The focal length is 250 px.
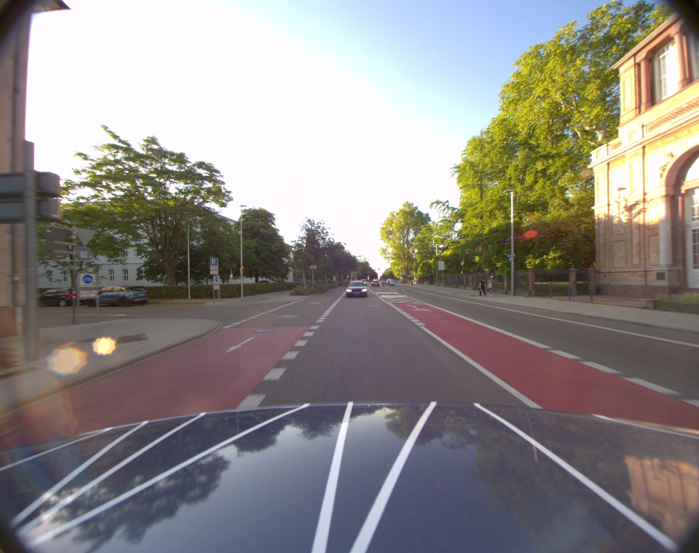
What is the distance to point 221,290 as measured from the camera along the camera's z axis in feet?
71.4

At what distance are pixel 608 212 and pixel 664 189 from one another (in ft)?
11.5

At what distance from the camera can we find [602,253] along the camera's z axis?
17.7 m

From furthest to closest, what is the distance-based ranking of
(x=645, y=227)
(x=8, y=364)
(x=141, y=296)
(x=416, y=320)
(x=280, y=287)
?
1. (x=280, y=287)
2. (x=141, y=296)
3. (x=645, y=227)
4. (x=416, y=320)
5. (x=8, y=364)

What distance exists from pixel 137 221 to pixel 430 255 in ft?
207

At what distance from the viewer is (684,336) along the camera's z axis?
6.85 metres

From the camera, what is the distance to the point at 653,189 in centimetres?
1405

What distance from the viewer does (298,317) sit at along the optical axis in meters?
11.4

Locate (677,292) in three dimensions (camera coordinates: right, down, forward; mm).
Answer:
(17745, 719, 13356)

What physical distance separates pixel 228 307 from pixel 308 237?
17.6m

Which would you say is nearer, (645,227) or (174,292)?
(645,227)

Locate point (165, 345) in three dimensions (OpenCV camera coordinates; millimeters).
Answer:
(-5100, 1812, 6765)

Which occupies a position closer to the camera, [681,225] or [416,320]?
[416,320]

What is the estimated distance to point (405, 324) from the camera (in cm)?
887

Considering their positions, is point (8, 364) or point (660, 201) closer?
point (8, 364)

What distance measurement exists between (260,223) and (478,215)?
31.8m

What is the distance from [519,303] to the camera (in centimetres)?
1602

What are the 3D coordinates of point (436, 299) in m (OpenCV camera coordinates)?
(7.36, 1.70, 21.07)

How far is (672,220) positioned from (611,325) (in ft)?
36.1

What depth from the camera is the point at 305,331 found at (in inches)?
322

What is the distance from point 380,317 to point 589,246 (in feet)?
67.3

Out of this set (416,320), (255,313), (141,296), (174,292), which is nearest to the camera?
(416,320)

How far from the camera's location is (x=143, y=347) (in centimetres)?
670
